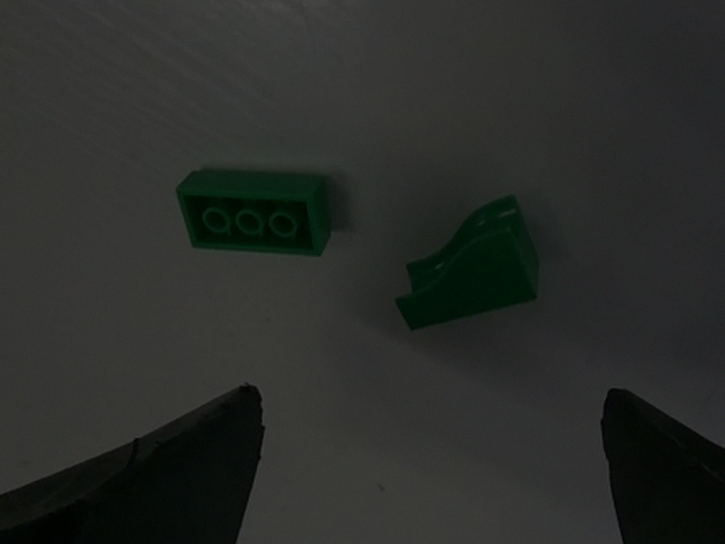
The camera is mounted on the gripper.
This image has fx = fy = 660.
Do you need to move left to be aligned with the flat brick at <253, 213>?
Yes.
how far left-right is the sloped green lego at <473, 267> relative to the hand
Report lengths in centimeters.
1.0 centimetres to the right.
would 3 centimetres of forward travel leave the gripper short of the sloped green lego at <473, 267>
No.
